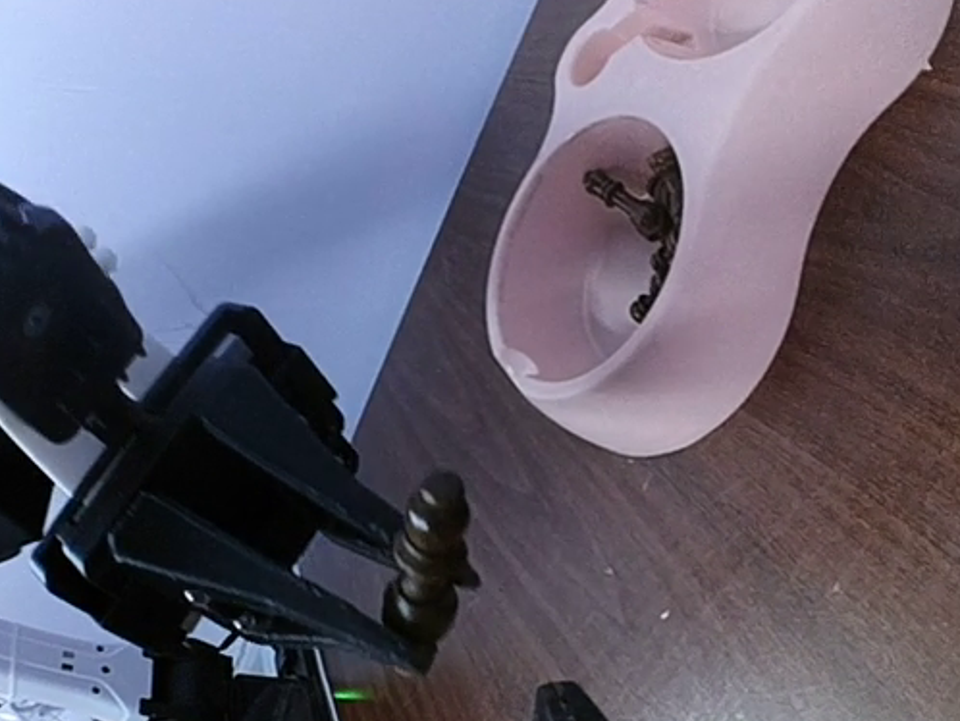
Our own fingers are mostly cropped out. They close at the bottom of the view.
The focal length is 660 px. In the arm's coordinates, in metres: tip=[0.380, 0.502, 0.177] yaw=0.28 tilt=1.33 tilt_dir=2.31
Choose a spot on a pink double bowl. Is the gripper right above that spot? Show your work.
Pink double bowl: pixel (775, 87)
Spot straight below the gripper: (862, 686)
Error right in the picture: about 0.073 m, ignoring height (the point only appears left of the landing spot because of the viewpoint)
Error up in the picture: about 0.180 m
Picture right, in the arm's axes = (cos(yaw), sin(yaw)) = (cos(0.28), sin(0.28)) = (0.961, 0.276)
Picture up, in the arm's axes = (-sin(yaw), cos(yaw)) = (-0.276, 0.961)
Move = error right * picture right + error up * picture up = 0.073 * (0.961, 0.276) + 0.180 * (-0.276, 0.961) = (0.020, 0.193) m
Goal = tip + move = (0.380, 0.502) + (0.020, 0.193) = (0.400, 0.695) m
Length of the move = sqrt(0.020^2 + 0.193^2) = 0.194 m
Lined up (within 0.02 m)? 0.194 >= 0.02, so no
